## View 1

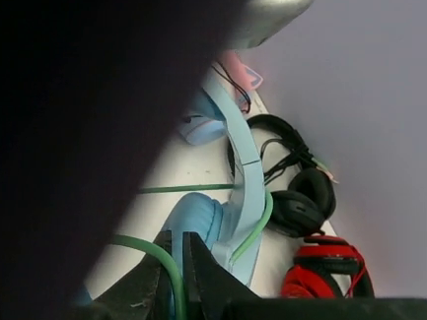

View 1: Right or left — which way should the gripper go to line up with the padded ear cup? right
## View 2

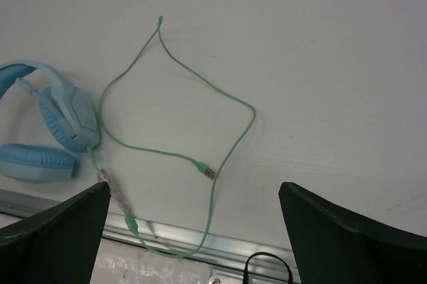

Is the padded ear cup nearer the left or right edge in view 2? left
